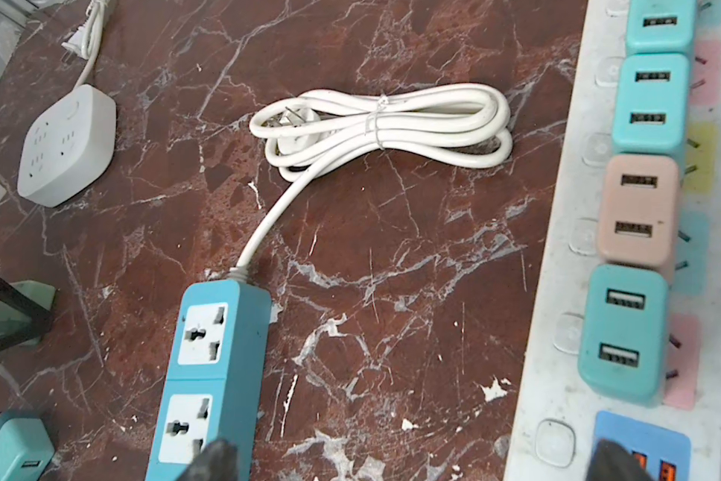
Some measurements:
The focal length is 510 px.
Operator: After spinning the image half a turn, is the teal plug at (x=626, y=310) on the left-hand side?
Robot: Yes
Operator: Were the short blue power strip at (x=223, y=323) swapped with the long white power strip at (x=556, y=416), would the short blue power strip at (x=223, y=323) move toward the left side of the frame?
Robot: No
Operator: If the short blue power strip at (x=223, y=323) is struck on the side facing away from the teal plug, which way does it get knocked from the camera's view, left or right?
Robot: Right
Operator: To drag the long white power strip at (x=556, y=416) toward the middle of the image, which side of it do you hold, right or left?
Robot: Left
Operator: Trimming the image upward from its lower edge, which of the teal plug or the long white power strip at (x=556, y=416) is the first to be trimmed off?
Robot: The long white power strip
Operator: Cropping away the upper part of the picture bit by bit, which of the long white power strip at (x=556, y=416) or the teal plug is the last to remain?
Robot: The long white power strip
